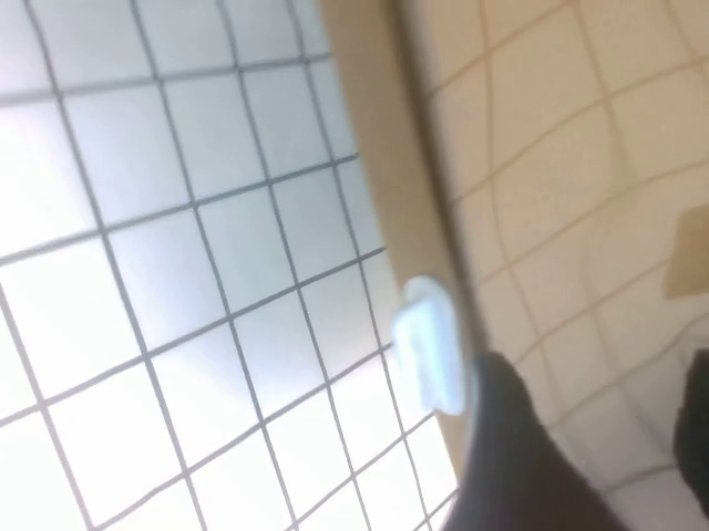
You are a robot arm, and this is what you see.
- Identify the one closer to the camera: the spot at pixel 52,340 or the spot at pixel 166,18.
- The spot at pixel 52,340
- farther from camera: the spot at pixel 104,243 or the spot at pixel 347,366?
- The spot at pixel 347,366
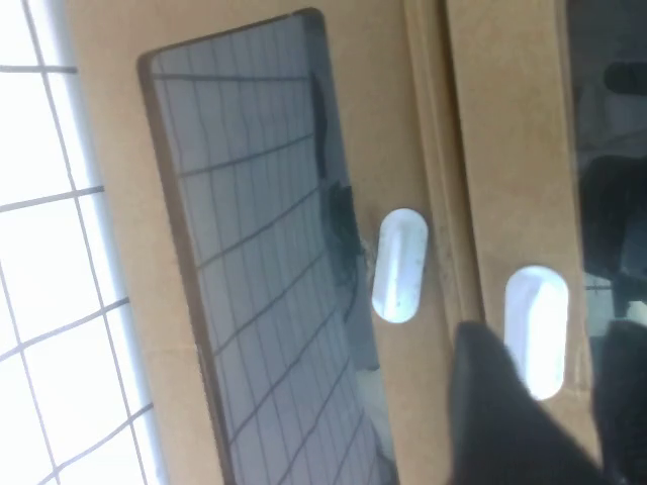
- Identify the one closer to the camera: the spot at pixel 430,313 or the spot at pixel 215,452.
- The spot at pixel 430,313
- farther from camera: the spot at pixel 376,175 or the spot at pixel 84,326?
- The spot at pixel 84,326
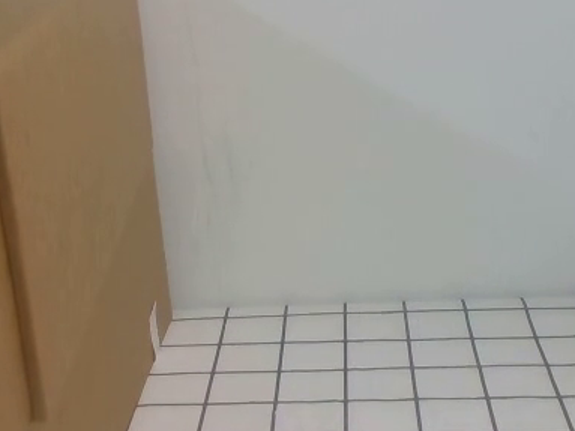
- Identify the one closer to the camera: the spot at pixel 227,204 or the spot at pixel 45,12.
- The spot at pixel 45,12
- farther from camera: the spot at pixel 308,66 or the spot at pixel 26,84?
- The spot at pixel 308,66
